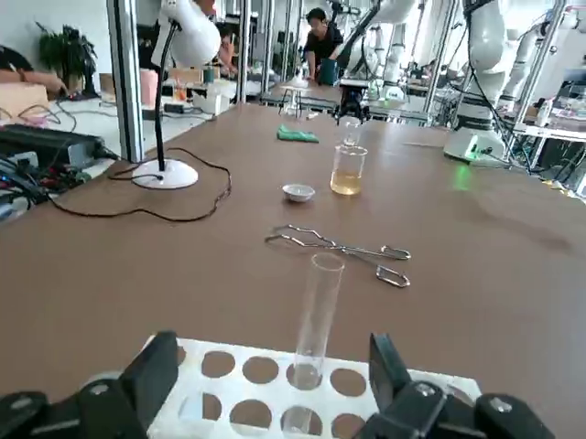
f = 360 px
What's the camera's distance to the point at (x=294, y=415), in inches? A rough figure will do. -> Around 8 inches
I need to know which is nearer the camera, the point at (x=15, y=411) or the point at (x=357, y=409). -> The point at (x=15, y=411)
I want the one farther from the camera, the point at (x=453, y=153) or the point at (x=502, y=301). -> The point at (x=453, y=153)
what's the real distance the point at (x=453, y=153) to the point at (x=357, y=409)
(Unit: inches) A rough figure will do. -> Around 49 inches
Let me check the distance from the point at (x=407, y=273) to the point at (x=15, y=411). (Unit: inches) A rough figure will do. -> Around 20 inches
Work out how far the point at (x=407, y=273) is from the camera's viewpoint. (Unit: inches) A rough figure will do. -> Around 21 inches
